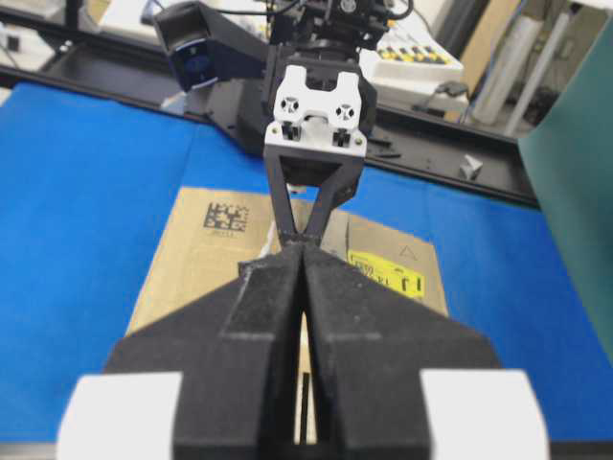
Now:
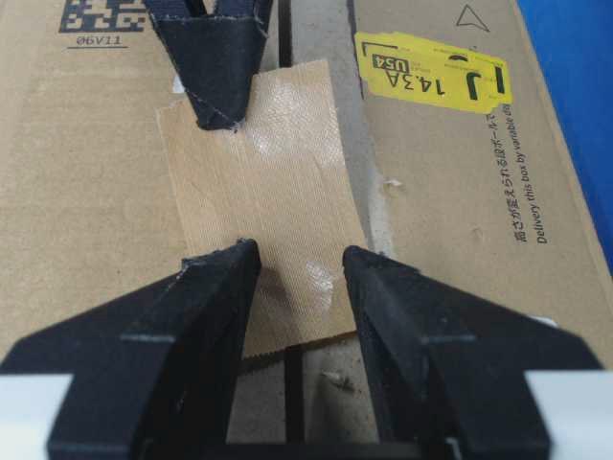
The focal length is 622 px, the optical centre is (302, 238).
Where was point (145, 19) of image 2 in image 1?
[245, 226]
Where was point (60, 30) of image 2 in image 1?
[204, 226]
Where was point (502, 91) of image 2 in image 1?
[419, 289]
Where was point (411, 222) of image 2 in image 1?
hidden
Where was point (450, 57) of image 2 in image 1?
[394, 269]
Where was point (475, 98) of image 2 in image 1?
[404, 290]
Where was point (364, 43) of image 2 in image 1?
[352, 255]
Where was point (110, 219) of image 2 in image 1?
hidden
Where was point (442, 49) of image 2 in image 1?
[391, 264]
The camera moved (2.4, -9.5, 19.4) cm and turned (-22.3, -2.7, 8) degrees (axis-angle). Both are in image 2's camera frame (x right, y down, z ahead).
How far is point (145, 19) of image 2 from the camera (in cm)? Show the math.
In image 1: (245, 226)
Lens distortion: small
Without the rotation = (245, 226) rotated by (22.3, 2.7, -8) degrees = (252, -23)
Parallax in x = 252 - 145 = 107 px
Pixels from centre = 252 - 302 = -50 px
Depth = (focal length * move right - pixels from centre * move ahead) / parallax = (622 * 2.4 - (-50) * 19.4) / 107 = (1492.8 - (-970)) / 107 = 2462.8 / 107 = 23.0 cm
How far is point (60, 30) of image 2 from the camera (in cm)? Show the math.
In image 1: (204, 226)
Lens distortion: small
Without the rotation = (204, 226) rotated by (22.3, 2.7, -8) degrees = (208, -16)
Parallax in x = 208 - 60 = 148 px
Pixels from centre = 208 - 302 = -94 px
Depth = (focal length * move right - pixels from centre * move ahead) / parallax = (622 * 2.4 - (-94) * 19.4) / 148 = (1492.8 - (-1823.6)) / 148 = 3316.4 / 148 = 22.4 cm
